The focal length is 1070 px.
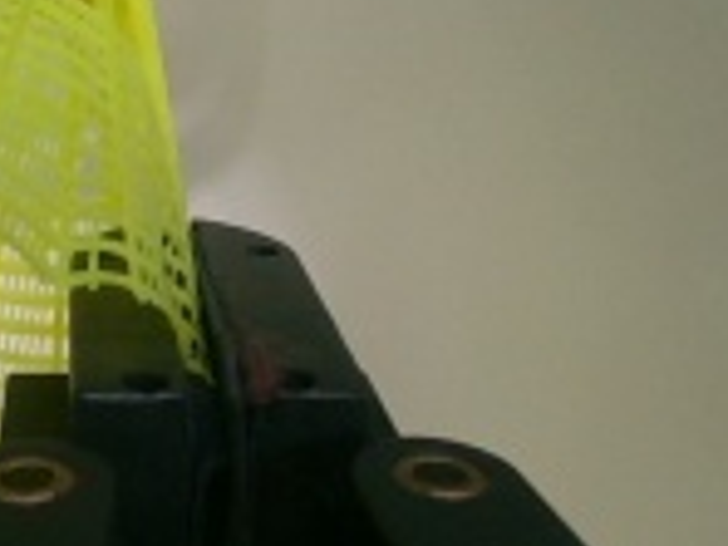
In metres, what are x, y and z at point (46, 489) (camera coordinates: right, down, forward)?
(-0.023, 0.016, 0.074)

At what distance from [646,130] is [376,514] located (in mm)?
228

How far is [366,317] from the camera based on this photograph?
0.25m

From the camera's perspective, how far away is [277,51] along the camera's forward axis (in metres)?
0.27

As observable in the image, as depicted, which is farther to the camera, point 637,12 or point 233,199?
point 637,12

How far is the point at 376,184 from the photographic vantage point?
0.26 meters

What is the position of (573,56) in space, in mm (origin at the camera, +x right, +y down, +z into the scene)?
(49, -52, 288)

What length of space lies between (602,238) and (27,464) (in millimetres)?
214

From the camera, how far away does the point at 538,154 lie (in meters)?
0.28

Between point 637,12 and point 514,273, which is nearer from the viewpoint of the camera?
point 514,273

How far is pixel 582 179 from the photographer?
27.8cm

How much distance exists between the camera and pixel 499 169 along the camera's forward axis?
272 millimetres

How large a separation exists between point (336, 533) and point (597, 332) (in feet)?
0.63

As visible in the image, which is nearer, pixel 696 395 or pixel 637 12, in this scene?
pixel 696 395

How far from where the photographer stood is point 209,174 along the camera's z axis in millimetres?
252

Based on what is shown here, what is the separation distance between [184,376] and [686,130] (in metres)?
0.23

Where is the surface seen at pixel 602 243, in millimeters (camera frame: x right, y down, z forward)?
(54, -6, 273)

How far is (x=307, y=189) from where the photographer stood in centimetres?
25.8

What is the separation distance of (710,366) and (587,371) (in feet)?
0.10

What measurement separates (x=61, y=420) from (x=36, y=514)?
0.02 metres

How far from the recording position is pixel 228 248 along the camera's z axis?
0.12m
